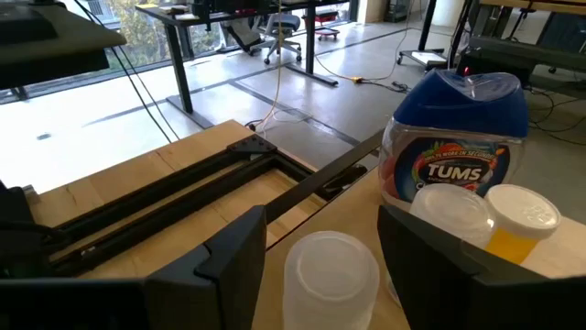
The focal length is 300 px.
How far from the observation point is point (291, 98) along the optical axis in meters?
2.741

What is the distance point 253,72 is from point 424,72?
1.894m

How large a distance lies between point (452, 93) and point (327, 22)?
201.51 inches

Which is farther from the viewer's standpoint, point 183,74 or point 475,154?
point 183,74

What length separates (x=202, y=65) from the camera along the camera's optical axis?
3401 millimetres

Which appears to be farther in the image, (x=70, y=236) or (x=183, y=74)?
(x=183, y=74)

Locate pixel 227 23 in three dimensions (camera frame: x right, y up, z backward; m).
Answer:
(-0.821, 1.639, -3.406)

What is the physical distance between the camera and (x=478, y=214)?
117mm

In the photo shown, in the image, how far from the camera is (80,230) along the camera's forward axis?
355 mm

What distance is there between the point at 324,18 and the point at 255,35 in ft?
4.175

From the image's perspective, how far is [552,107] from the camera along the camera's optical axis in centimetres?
263.9

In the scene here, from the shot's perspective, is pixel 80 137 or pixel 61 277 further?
pixel 80 137

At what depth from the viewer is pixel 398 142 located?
0.563 ft

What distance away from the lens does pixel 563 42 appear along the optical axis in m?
2.465

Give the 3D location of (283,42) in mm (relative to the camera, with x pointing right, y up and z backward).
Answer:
(-187, 1507, -3633)

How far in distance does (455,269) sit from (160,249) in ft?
1.187

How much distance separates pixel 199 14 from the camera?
6.027 feet
